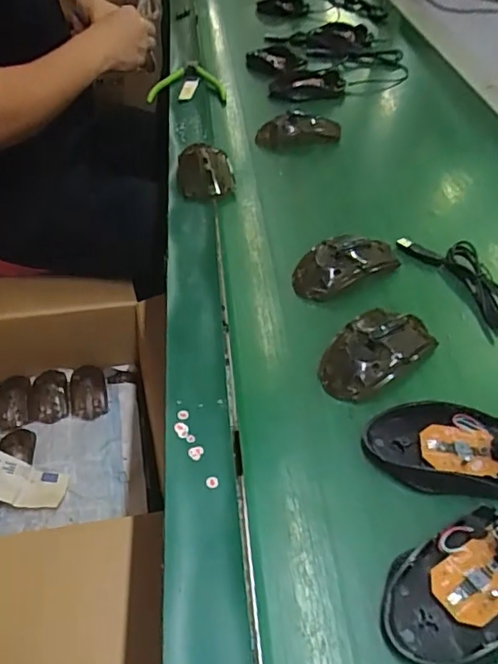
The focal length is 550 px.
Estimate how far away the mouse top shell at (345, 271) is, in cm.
51.2
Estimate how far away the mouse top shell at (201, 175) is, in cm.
64.2
